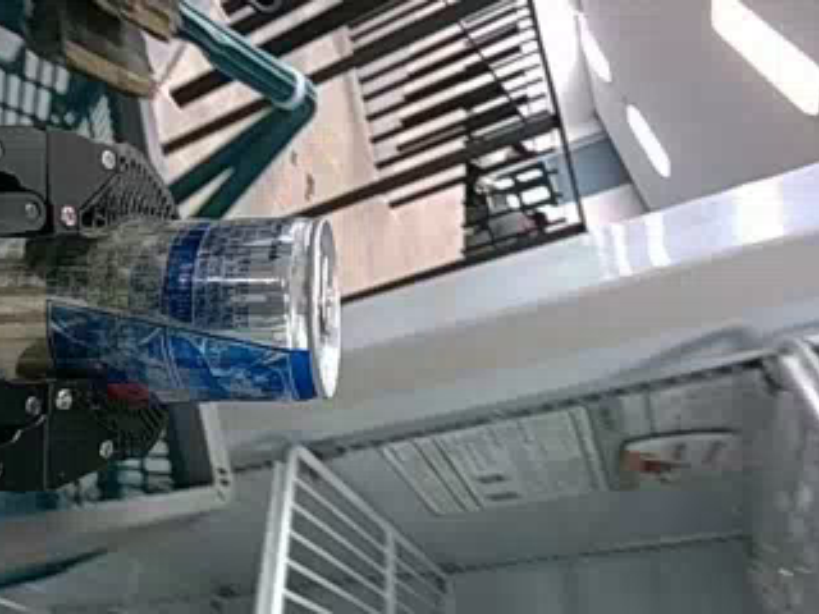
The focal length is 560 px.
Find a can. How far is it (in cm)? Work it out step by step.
Pixel: (182, 310)
Opposite edges: (113, 228), (113, 390)
Size in the image = 390 - 228 = 162 px
Actual size: about 4.4 cm
Distance from the camera = focal length * actual size / size in the image = 560 * 4.4 / 162 = 15.2 cm
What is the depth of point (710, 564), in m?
0.497
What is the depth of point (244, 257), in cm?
14.9
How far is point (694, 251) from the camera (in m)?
0.264
